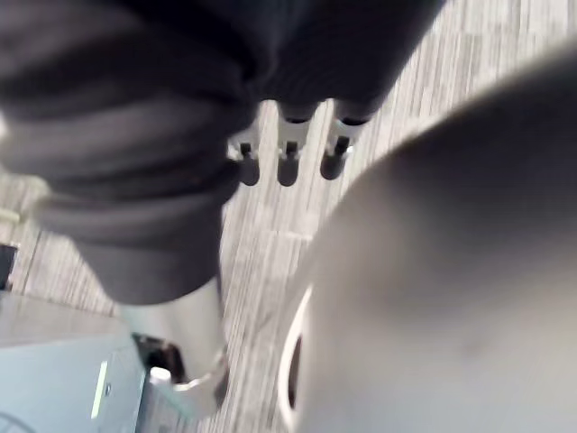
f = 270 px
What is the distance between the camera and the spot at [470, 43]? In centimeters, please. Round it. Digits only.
57
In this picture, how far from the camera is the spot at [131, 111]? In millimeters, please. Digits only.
42
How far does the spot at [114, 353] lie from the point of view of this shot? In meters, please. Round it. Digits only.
0.50
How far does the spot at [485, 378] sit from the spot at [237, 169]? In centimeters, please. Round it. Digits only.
9
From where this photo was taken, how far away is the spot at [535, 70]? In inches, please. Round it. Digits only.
6
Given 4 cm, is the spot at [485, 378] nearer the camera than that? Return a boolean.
false
